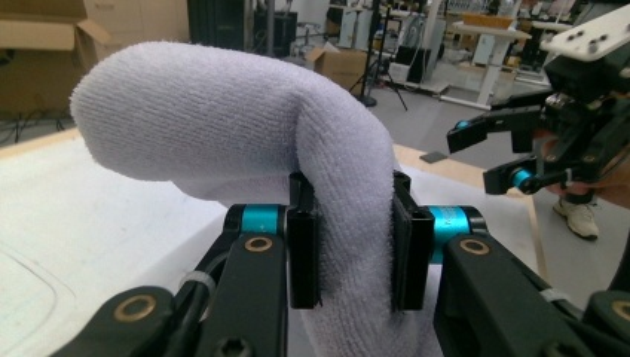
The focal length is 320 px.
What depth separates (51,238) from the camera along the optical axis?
0.245 meters

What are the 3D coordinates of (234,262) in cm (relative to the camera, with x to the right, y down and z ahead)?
(-1.6, 1.7, 6.4)

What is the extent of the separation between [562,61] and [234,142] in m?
0.282

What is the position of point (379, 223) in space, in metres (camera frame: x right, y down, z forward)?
(0.017, 0.012, 0.085)

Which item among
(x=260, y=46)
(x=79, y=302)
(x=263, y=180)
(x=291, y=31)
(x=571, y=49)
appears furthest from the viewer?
(x=291, y=31)

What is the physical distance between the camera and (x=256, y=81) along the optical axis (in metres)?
0.090

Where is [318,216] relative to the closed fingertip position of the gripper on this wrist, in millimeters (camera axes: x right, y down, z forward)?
(-9, 2, -33)

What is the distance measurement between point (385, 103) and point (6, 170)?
8.929 ft

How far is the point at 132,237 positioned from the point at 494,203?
1.185 feet

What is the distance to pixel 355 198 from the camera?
85 mm

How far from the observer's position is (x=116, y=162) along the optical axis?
0.097 meters

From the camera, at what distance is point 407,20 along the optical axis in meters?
3.283

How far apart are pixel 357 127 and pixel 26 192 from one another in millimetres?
338

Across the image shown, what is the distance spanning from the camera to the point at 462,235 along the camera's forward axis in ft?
0.244

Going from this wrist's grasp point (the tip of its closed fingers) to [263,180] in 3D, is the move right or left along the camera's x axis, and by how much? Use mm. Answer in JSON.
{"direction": "left", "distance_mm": 27}

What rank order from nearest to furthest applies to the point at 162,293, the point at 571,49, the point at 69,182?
1. the point at 162,293
2. the point at 571,49
3. the point at 69,182

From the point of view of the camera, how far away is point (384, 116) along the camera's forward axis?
248.0 centimetres

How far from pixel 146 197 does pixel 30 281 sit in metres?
0.108

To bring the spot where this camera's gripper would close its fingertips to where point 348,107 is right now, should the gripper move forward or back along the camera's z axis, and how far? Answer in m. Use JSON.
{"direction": "back", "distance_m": 0.021}

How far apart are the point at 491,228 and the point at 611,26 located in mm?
185

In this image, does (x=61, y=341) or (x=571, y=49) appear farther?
(x=571, y=49)

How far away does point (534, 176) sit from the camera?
24.0 cm

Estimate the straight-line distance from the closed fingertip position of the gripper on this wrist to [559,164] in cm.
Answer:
21.2

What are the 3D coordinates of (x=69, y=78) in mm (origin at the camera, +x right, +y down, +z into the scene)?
(-1413, -575, 1834)

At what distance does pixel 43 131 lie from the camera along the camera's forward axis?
1723mm

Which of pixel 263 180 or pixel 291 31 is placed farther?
pixel 291 31

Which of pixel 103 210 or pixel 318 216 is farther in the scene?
pixel 103 210
